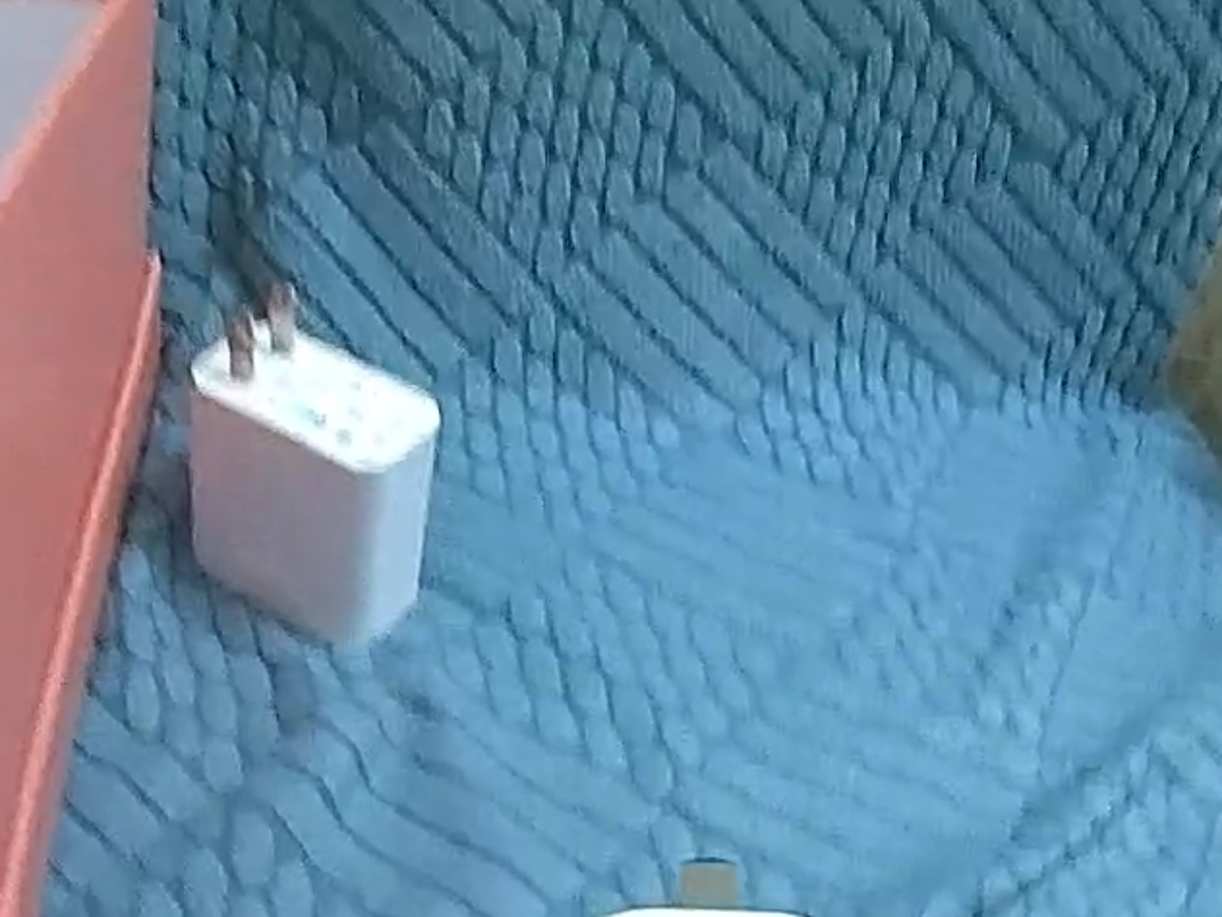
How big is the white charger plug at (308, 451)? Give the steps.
Actual size: about 6.1 cm
Endpoints: (288, 622), (322, 341)
Size in pixels = sqrt((322 - 288)^2 + (622 - 341)^2) = 283 px
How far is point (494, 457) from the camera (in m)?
0.37
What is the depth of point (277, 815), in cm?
26.9
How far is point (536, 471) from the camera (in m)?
0.37
